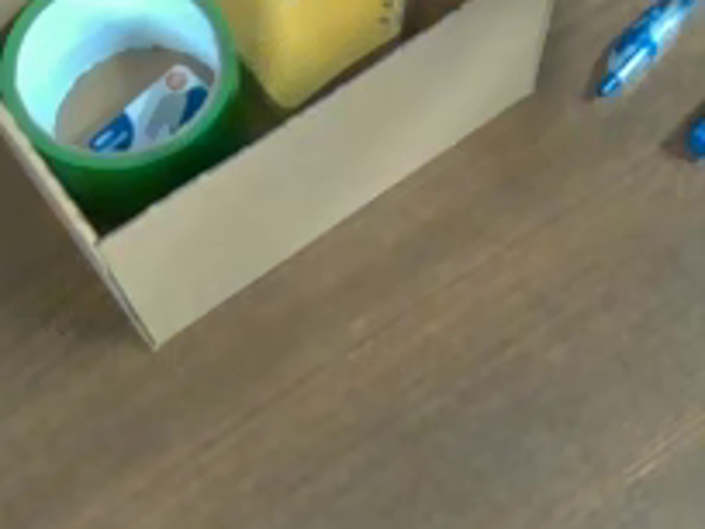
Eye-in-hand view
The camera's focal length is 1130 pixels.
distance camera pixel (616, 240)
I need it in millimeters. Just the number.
453
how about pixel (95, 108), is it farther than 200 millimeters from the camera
yes
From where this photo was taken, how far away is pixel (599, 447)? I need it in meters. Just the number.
0.421
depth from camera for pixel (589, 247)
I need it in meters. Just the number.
0.452
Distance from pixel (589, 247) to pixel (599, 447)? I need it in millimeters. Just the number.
83
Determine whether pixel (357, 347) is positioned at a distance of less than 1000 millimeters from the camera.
yes
